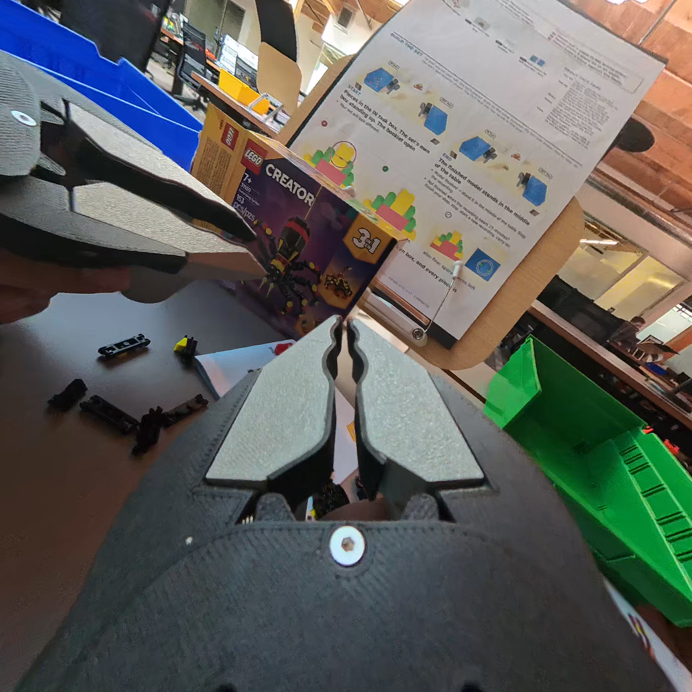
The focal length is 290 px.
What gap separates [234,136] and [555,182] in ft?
1.075

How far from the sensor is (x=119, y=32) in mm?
988

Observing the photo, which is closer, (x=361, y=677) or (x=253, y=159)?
(x=361, y=677)

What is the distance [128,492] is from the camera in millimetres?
141

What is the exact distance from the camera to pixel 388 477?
0.069m

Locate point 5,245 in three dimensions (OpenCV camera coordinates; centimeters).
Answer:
(-11.1, -3.3, 9.4)

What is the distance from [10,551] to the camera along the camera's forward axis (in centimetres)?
11.0

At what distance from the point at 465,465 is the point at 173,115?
49.1 centimetres

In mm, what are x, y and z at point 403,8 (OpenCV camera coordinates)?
(67, -392, 337)

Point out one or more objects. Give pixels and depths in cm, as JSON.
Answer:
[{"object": "box", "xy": [299, 232], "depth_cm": 25.2}]

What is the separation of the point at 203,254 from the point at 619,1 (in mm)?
3735

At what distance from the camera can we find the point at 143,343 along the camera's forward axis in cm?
19.9

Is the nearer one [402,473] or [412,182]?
[402,473]

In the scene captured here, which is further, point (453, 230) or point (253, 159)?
point (453, 230)

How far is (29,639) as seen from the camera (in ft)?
0.323

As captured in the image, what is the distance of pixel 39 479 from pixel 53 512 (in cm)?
1.7

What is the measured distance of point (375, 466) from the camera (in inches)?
2.76

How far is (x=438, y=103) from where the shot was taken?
0.323m
